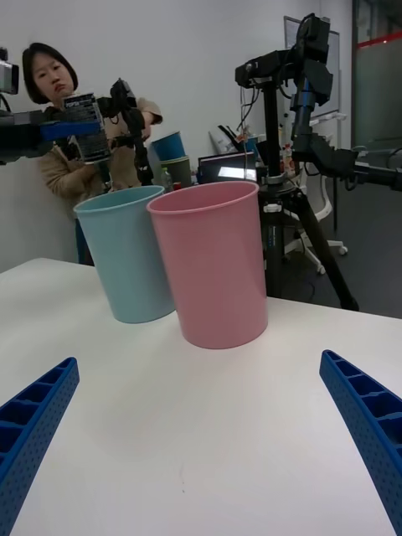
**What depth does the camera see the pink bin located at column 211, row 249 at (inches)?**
17

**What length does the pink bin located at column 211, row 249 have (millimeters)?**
263

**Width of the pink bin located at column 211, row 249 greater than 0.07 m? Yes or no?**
yes

